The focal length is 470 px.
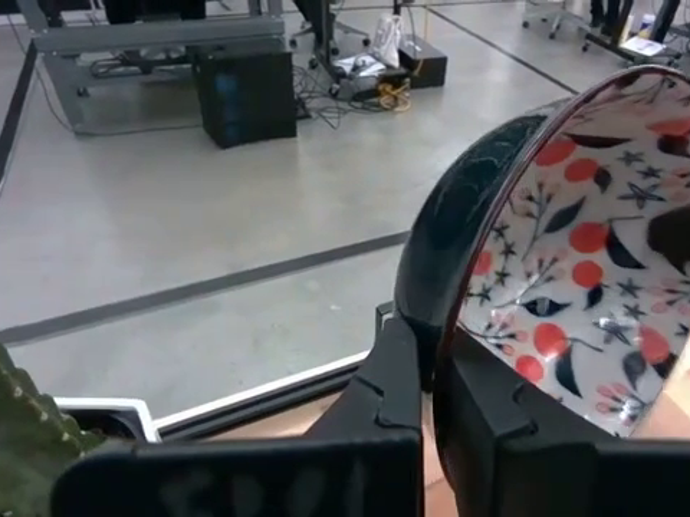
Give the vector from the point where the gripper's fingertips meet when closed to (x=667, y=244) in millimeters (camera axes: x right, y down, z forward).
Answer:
(90, -25, 42)

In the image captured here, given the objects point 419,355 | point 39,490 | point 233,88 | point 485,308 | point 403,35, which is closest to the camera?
point 419,355

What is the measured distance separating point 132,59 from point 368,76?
1303 mm

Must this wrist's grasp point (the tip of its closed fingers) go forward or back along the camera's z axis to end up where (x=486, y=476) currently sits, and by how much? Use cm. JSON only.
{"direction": "back", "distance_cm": 4.4}

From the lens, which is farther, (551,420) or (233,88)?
(233,88)

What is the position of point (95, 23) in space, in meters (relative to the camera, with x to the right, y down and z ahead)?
(-1.180, -1.121, 2.340)

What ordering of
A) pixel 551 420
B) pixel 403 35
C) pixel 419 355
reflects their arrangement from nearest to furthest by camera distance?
pixel 551 420 < pixel 419 355 < pixel 403 35

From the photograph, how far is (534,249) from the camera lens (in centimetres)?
15.6

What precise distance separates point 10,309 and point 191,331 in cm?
60.4

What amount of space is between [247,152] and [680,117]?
2415 millimetres

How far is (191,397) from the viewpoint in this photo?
54.93 inches

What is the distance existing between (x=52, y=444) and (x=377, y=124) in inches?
102.76

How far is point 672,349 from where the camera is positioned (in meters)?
0.15

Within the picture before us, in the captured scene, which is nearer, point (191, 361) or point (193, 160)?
point (191, 361)

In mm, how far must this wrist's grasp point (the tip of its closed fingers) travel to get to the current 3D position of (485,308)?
52

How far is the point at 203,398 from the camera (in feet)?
4.56

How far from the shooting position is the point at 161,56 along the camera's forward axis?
2591 mm

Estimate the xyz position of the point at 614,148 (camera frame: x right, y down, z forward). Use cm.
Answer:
(8.5, -3.5, 13.9)

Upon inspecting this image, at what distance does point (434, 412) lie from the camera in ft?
0.30

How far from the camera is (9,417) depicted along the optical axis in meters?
0.24

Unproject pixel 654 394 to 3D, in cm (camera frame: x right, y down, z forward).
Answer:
(10.6, 4.6, 14.8)

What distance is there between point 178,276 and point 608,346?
5.718ft

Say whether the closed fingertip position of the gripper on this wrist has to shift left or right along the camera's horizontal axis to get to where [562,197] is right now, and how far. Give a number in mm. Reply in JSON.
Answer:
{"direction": "right", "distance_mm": 52}

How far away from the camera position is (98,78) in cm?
242.4

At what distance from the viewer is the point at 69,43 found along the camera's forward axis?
2.23 metres

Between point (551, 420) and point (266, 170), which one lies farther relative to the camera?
point (266, 170)

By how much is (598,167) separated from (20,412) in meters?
0.28
